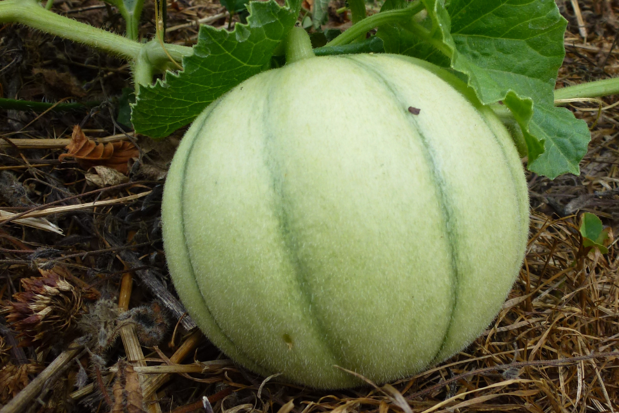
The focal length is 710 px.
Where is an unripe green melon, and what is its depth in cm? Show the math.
Position in the image: (345, 220)
Edges: (165, 238), (526, 199)
Apparent span = √((526 − 165)² + (238 − 199)²) = 363 px
Physical span ≈ 12.7 cm
Distance from the camera = focal length × physical span / apparent span = 710 × 12.7 / 363 = 24.8 cm
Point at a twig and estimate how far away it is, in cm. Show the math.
Position in the image: (181, 368)
Edges: (108, 370), (231, 365)
Apparent span = √((231 − 108)² + (370 − 365)²) = 123 px
Physical span ≈ 5.1 cm
Distance from the camera = focal length × physical span / apparent span = 710 × 5.1 / 123 = 29.4 cm
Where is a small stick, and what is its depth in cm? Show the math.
Position in the image: (155, 285)
Edges: (108, 235), (194, 328)
Apparent span = √((194 − 108)² + (328 − 235)²) = 127 px
Physical span ≈ 5.7 cm
Distance from the camera = focal length × physical span / apparent span = 710 × 5.7 / 127 = 31.9 cm
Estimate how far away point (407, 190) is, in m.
0.239
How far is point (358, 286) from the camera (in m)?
0.240
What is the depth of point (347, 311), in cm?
24.4
